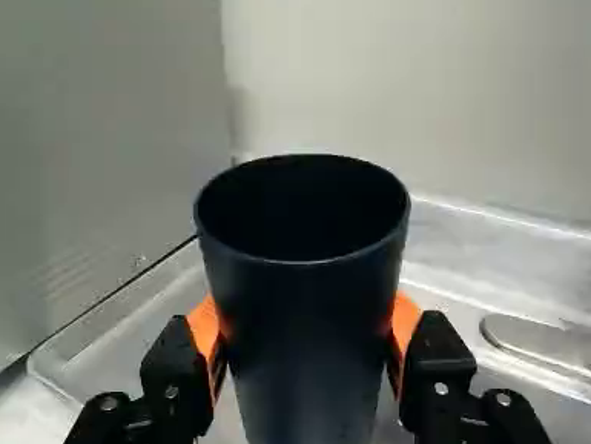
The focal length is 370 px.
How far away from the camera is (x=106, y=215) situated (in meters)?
0.348

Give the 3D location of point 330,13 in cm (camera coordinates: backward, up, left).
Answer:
(-42.7, 24.0, -4.1)

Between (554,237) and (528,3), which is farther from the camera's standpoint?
(554,237)

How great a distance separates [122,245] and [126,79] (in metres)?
0.157

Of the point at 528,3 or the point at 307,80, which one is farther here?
the point at 307,80

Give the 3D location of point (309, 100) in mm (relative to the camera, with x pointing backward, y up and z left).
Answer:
(-483, 158, -18)

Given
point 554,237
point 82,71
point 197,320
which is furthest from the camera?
point 554,237

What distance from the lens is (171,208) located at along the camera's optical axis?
418mm

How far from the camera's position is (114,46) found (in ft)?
1.023

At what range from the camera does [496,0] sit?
1.154ft

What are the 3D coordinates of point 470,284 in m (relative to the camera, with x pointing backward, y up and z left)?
(-0.449, -0.078, -0.217)

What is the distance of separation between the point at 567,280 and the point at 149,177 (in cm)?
46.8

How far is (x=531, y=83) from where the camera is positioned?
366mm

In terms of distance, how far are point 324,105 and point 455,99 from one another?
6.18 inches

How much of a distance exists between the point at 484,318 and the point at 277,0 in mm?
439

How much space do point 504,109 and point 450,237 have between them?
0.503 feet

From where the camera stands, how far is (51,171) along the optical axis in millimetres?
293

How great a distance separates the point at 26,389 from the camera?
0.314m

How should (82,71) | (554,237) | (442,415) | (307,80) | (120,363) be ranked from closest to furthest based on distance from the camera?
(442,415), (82,71), (120,363), (554,237), (307,80)

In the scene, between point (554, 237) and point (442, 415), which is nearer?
point (442, 415)

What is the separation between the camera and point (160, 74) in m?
0.361

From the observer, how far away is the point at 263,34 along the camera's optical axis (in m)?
0.475

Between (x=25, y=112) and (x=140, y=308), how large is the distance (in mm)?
211
